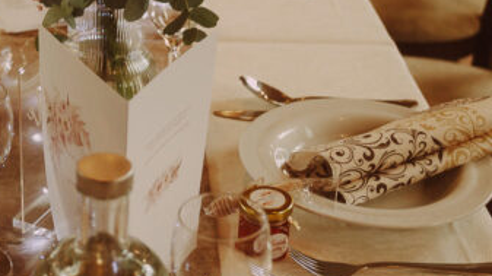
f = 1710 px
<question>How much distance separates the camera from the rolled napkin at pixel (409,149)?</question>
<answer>149.3 centimeters</answer>
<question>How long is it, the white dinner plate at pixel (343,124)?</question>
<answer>22.2 centimeters</answer>
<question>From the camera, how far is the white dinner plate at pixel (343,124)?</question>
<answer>159.1 centimeters</answer>
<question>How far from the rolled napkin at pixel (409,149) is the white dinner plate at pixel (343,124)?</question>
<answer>10.8 centimeters</answer>
